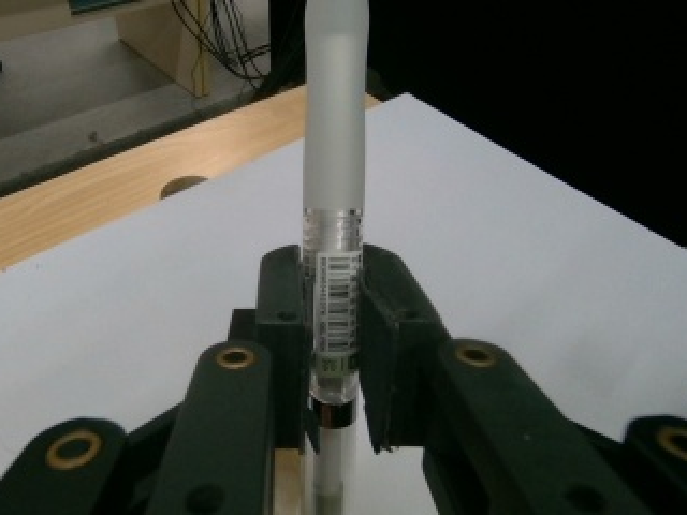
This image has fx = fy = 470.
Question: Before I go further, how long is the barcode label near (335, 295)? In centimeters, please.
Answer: ~2.0 centimeters

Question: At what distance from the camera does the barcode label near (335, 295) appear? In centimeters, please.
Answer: ~9.0 centimeters

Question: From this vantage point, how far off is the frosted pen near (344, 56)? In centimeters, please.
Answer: ~8.4 centimeters

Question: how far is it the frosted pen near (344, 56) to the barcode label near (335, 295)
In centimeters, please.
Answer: ~4.4 centimeters

